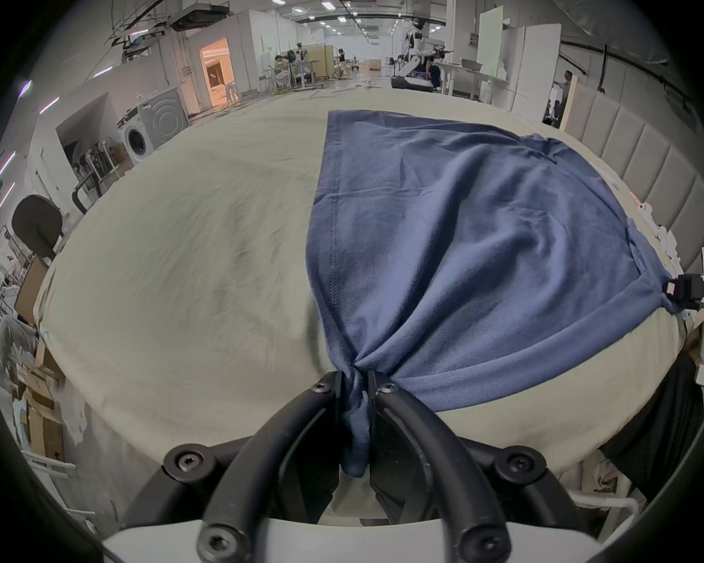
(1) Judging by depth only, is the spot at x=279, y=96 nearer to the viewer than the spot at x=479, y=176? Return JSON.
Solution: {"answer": false}
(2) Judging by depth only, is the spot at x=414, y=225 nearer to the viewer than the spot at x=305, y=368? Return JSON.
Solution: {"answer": false}
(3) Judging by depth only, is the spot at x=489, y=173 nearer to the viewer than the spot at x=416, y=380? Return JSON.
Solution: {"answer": false}
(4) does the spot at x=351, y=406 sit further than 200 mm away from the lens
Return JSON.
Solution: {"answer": false}
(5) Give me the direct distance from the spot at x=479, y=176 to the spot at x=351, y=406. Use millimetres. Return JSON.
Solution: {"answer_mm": 240}
